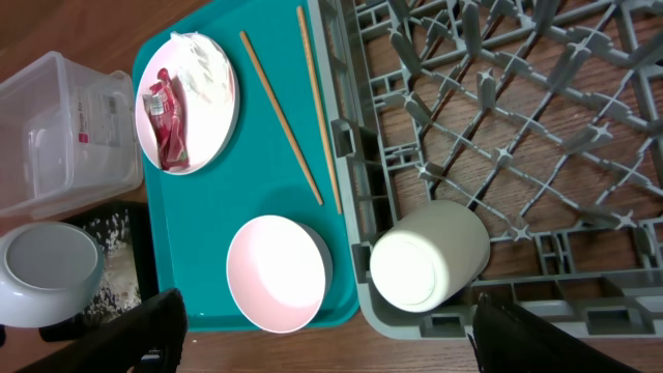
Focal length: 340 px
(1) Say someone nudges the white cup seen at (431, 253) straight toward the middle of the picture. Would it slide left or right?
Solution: Left
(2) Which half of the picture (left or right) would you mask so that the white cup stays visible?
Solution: Left
